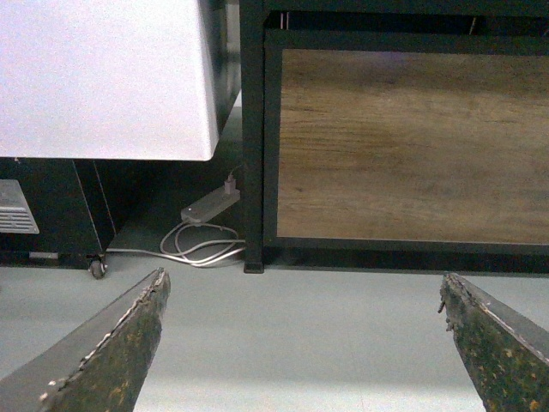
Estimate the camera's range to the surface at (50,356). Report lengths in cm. 6.4 centimetres.
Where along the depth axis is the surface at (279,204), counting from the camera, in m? 0.752 metres.
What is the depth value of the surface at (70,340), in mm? 68 millimetres.
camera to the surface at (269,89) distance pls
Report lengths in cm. 60.8 centimetres.
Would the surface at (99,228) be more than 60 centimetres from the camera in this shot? Yes.
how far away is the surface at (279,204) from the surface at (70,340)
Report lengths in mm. 687 millimetres.
